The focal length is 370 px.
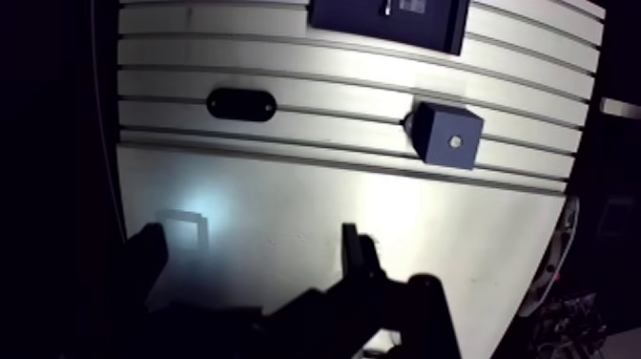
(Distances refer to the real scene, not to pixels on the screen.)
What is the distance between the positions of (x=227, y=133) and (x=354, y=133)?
192 millimetres

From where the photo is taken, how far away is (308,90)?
51.2cm

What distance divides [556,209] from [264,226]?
529 millimetres

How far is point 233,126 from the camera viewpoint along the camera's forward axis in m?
0.535

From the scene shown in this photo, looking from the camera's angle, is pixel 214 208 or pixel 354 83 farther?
pixel 214 208

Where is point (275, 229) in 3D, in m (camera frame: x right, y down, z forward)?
(-0.068, 0.065, 0.593)

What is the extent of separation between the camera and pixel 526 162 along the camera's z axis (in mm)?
548

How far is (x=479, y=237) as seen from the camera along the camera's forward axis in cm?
59.5

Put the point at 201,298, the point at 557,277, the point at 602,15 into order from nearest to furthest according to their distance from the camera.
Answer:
the point at 602,15
the point at 201,298
the point at 557,277

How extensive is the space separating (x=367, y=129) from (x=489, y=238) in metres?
0.298

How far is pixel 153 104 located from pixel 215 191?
0.172 meters

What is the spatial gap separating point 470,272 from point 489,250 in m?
0.055

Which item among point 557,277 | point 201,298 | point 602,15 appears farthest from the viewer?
point 557,277

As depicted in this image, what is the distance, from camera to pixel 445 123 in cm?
45.7

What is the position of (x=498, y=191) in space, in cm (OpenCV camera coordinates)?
(30.4, 0.3, 55.9)

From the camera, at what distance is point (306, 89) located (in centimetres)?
51.2

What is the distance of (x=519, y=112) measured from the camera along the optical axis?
0.520 meters

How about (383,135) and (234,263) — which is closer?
(383,135)

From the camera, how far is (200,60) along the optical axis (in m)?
0.495

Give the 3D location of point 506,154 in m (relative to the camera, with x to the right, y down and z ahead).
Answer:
(0.314, -0.058, 0.543)

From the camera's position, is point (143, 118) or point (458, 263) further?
point (458, 263)

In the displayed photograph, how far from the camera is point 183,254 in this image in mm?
621

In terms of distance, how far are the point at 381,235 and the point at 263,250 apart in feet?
0.650
